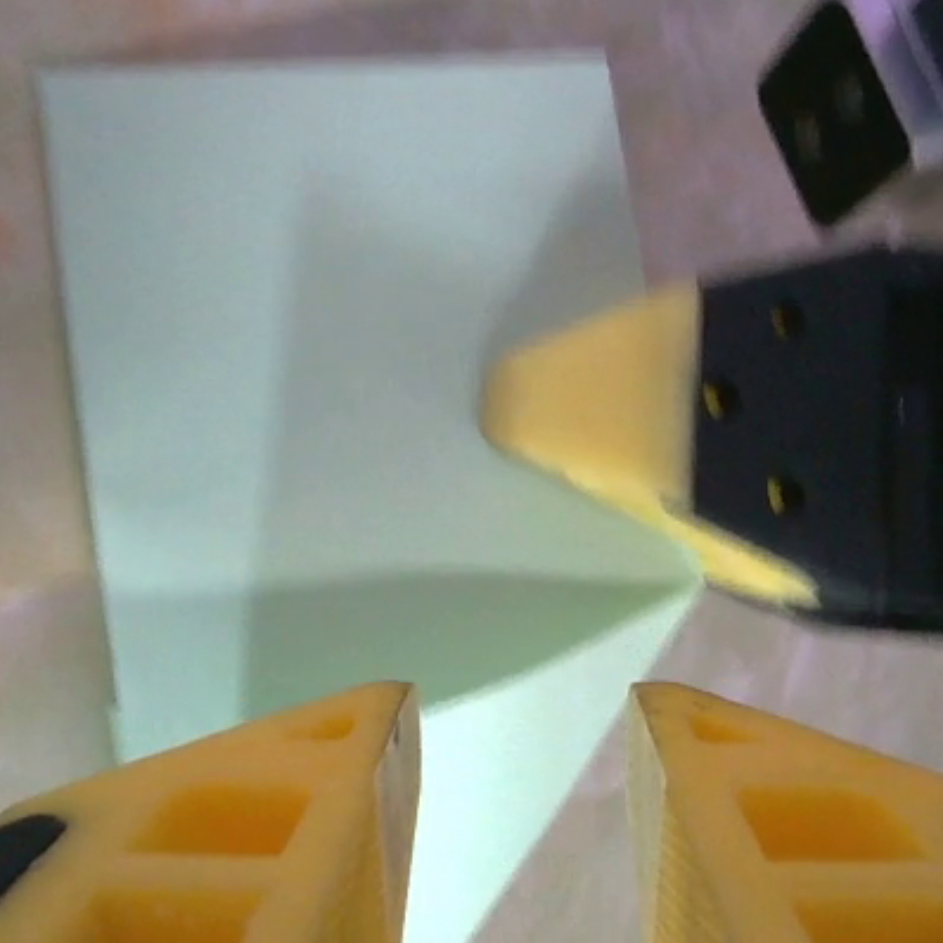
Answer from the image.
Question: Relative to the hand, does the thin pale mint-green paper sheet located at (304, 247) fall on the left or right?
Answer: Left

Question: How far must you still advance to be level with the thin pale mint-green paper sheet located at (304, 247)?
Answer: ~8 cm

